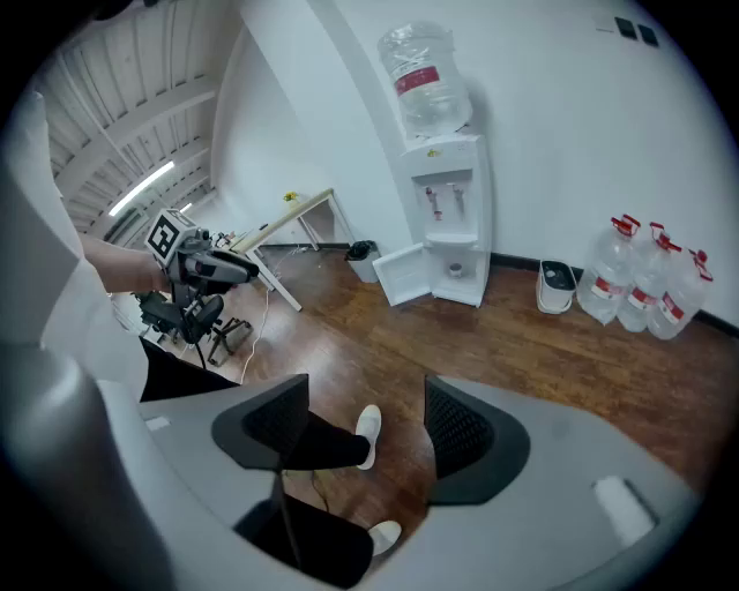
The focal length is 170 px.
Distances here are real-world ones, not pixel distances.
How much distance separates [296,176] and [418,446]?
2.452m

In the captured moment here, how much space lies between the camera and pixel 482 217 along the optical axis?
580mm

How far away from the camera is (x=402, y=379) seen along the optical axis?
0.820 m

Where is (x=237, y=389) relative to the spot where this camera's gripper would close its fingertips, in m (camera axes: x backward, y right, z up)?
(0.049, -0.049, 0.013)

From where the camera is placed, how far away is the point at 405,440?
613 mm

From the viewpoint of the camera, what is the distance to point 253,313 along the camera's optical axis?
6.469 feet

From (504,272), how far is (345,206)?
4.033 ft

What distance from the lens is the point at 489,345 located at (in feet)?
2.462

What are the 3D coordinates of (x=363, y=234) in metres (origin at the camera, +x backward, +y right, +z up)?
(-1.377, -0.054, 0.482)

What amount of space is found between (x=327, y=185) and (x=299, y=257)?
1.427 m

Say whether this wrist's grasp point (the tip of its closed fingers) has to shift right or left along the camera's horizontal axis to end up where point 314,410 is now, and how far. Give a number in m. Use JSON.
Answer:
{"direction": "left", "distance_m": 0.306}

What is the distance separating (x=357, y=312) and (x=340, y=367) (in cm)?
42.9

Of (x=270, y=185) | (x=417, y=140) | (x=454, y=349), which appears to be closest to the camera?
(x=417, y=140)

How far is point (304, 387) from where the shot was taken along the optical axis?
0.087 metres

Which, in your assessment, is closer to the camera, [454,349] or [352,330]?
[454,349]

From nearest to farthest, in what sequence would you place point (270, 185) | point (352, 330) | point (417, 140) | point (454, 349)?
point (417, 140) < point (454, 349) < point (352, 330) < point (270, 185)

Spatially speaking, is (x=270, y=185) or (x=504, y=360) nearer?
(x=504, y=360)

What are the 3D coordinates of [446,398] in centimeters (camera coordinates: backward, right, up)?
(-6.6, 3.3, -4.6)

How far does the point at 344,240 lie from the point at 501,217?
64.93 inches

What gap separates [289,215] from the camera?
4.293 ft

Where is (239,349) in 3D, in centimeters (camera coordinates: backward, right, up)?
(-155.1, -137.7, -58.5)

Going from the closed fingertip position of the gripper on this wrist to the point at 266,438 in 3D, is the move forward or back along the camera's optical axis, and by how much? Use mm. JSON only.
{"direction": "back", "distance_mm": 57}

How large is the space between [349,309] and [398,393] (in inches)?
28.85

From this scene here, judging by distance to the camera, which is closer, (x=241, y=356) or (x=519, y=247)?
(x=519, y=247)

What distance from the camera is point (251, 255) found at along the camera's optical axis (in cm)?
116.9

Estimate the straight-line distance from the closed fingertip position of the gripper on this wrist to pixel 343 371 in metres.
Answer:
0.978

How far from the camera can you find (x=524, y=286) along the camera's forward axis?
33.80 inches
